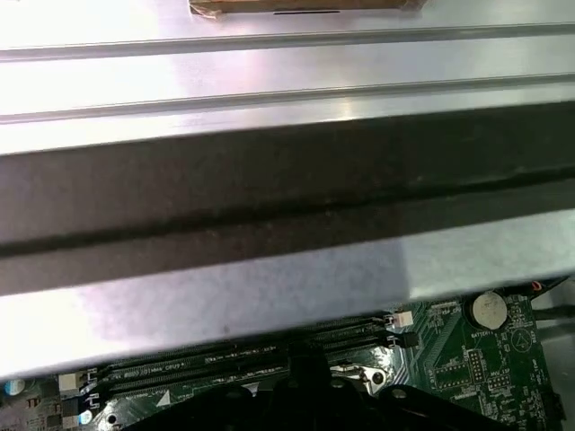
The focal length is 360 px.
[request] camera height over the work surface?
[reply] The lens's height over the work surface is 20.0 centimeters.
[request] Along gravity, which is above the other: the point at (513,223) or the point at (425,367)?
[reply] Of the point at (513,223) and the point at (425,367), the point at (513,223) is higher.
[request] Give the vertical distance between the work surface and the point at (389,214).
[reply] The point at (389,214) is 16.7 centimeters above the work surface.
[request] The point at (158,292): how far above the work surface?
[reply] Relative to the work surface, the height of the point at (158,292) is 16.8 centimeters.
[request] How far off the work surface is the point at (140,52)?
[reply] The point at (140,52) is 0.0 centimeters above the work surface.
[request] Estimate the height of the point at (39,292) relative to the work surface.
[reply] Measured up from the work surface, the point at (39,292) is at 16.8 centimeters.
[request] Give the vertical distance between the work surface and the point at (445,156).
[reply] Relative to the work surface, the height of the point at (445,156) is 16.9 centimeters.
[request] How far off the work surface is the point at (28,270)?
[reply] The point at (28,270) is 16.8 centimeters above the work surface.
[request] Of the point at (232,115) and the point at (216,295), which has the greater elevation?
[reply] Of the point at (232,115) and the point at (216,295), the point at (216,295) is higher.
